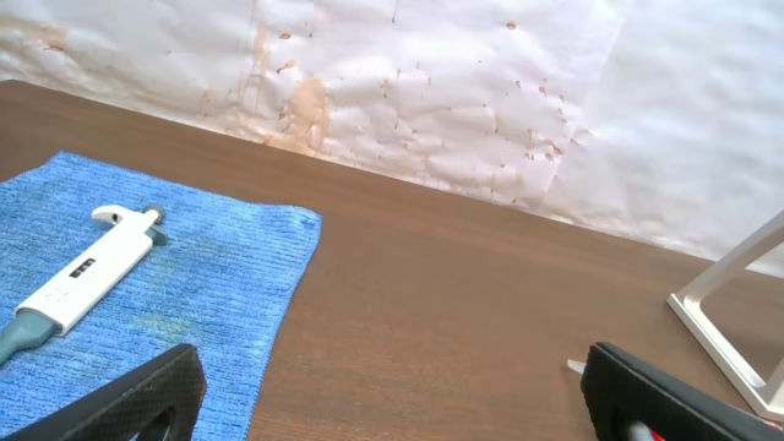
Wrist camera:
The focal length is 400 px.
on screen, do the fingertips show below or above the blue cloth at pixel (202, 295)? Below.
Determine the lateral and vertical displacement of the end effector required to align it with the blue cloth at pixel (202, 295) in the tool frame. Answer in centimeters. Left by 15.8 cm and down by 12.2 cm.
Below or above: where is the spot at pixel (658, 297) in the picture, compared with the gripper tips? Above.
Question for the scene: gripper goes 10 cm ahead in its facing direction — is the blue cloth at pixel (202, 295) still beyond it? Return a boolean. True
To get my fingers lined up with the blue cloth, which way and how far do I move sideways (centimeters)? Left by 15.8 cm.
